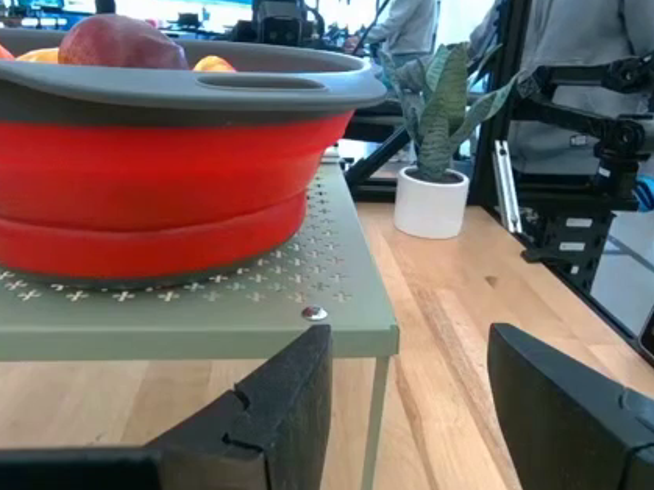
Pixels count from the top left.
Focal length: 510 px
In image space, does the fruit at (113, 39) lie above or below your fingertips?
The fruit at (113, 39) appears above the fingertips in the picture.
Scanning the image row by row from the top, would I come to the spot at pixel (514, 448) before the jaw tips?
No.
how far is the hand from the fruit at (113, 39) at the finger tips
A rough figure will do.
Something like 16cm.
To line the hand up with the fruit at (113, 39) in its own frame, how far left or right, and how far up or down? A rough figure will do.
Move 10cm to the left and 7cm up.
